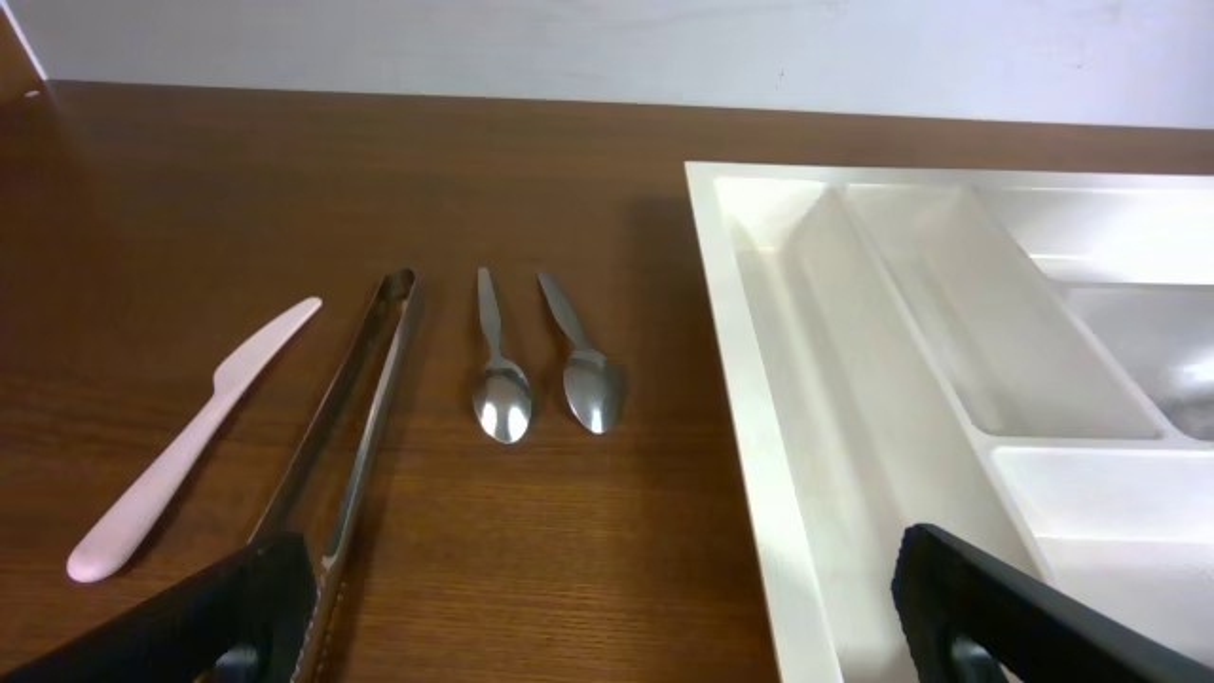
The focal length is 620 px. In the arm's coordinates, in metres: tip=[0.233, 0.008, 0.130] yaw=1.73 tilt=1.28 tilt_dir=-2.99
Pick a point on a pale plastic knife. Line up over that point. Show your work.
Pale plastic knife: at (110, 541)
Where the gripper would land: below the picture
Error right in the picture ≈ -0.190 m
Error up in the picture ≈ 0.075 m
Picture right, in the arm's axes = (cos(yaw), sin(yaw)) = (cos(1.73), sin(1.73)) = (-0.159, 0.987)
Picture up, in the arm's axes = (-sin(yaw), cos(yaw)) = (-0.987, -0.159)
Move = error right × picture right + error up × picture up = -0.190 × (-0.159, 0.987) + 0.075 × (-0.987, -0.159) = (-0.044, -0.199) m
Target = tip + move = (0.233, 0.008) + (-0.044, -0.199) = (0.189, -0.191) m
Distance to move = √((-0.044)² + (-0.199)²) = 0.204 m
Lined up before moving (within 0.02 m)? 0.204 ≥ 0.02, so no
